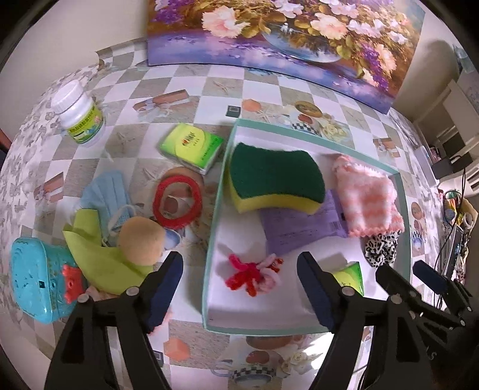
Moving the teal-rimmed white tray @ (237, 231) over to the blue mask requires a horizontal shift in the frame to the left.
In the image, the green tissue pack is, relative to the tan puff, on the right.
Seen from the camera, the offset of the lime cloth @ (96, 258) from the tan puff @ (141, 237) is 0.046 m to the left, 0.021 m down and 0.024 m back.
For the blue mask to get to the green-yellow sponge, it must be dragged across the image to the right.
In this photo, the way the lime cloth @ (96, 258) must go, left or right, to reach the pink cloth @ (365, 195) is right.
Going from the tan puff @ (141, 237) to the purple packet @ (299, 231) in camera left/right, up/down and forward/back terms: 0.159 m to the right, 0.005 m up and 0.021 m forward.
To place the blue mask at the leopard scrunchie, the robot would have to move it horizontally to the right in the image.
